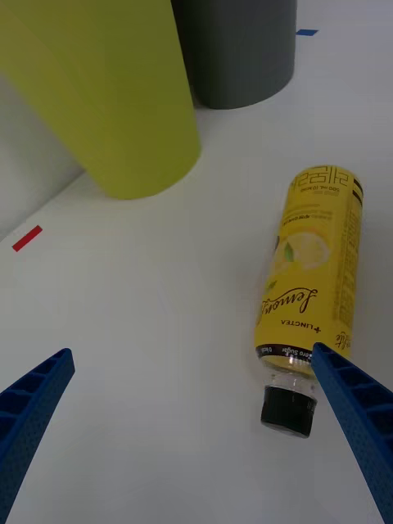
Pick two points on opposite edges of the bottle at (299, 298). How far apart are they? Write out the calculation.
Physical size ≈ 6.0 cm
Edges: (263, 295), (354, 304)
Size in the image = √((354 − 263)² + (304 − 295)²) = 91 px
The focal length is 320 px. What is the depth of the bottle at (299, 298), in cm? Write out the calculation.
Depth = focal length × physical size / size in the image = 320 × 6.0 / 91 = 21.1 cm
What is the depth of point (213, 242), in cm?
34.0
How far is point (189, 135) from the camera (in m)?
0.40
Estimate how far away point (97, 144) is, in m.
0.35
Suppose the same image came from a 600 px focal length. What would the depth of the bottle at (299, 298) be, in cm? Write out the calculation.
Depth = focal length × physical size / size in the image = 600 × 6.0 / 91 = 39.6 cm
